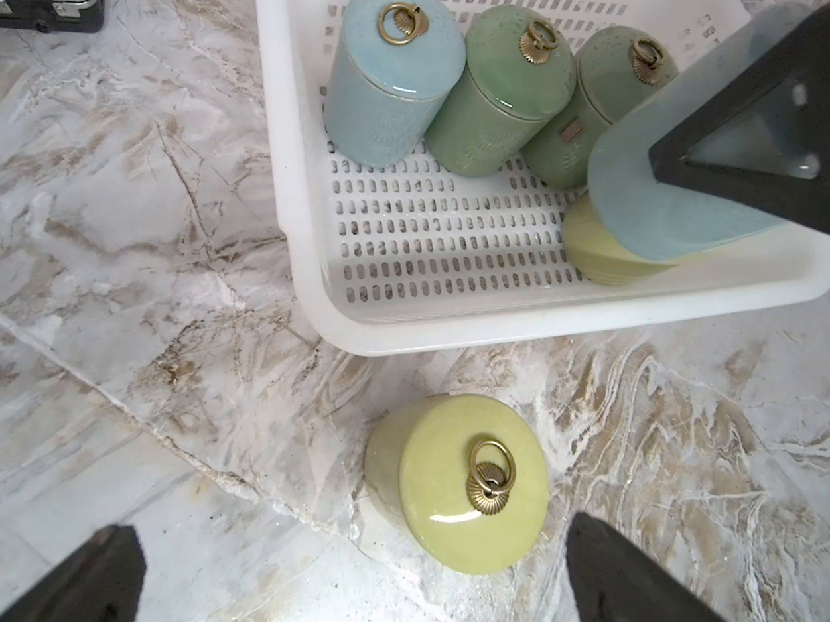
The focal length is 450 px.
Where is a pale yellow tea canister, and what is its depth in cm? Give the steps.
Position in the image: (452, 464)
Endpoints: (413, 534), (516, 414)
Size in pixels = √((516 − 413)² + (534 − 414)²) = 158 px
Real size ≈ 7.4 cm
Depth = focal length × real size ÷ size in pixels = 450 × 7.4 ÷ 158 = 21.1 cm
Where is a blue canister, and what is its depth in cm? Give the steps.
Position in the image: (399, 52)
Endpoints: (334, 62), (450, 88)
Size in pixels = √((450 − 334)² + (88 − 62)²) = 119 px
Real size ≈ 7.3 cm
Depth = focal length × real size ÷ size in pixels = 450 × 7.3 ÷ 119 = 27.6 cm
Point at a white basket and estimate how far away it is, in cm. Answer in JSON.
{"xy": [430, 262], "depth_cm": 33.4}
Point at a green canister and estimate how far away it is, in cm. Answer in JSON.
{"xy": [515, 88], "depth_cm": 27.5}
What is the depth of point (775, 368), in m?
0.383
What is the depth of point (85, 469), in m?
0.260
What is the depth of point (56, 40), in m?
0.320
